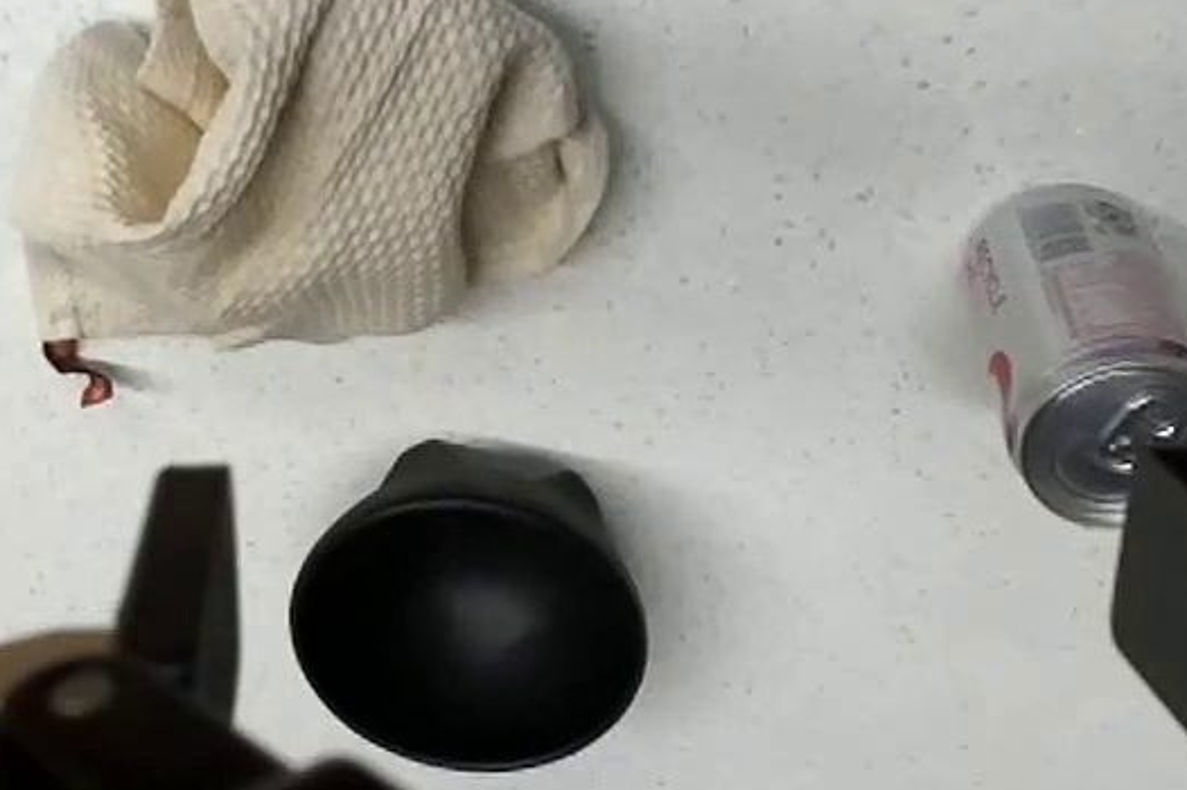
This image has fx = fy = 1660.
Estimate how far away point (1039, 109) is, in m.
0.49
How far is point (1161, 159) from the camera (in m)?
0.49
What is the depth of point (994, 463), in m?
0.56
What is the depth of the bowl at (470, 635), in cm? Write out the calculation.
True span ≈ 11.6 cm
Edge pixels: (361, 501), (600, 734)
Span in pixels = √((600 − 361)² + (734 − 501)²) = 334 px
Depth = focal length × true span ÷ span in pixels = 1660 × 11.6 ÷ 334 = 57.7 cm
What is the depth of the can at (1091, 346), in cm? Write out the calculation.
True span ≈ 5.4 cm
Edge pixels: (996, 392), (1181, 305)
Span in pixels = √((1181 − 996)² + (392 − 305)²) = 204 px
Depth = focal length × true span ÷ span in pixels = 1660 × 5.4 ÷ 204 = 43.9 cm
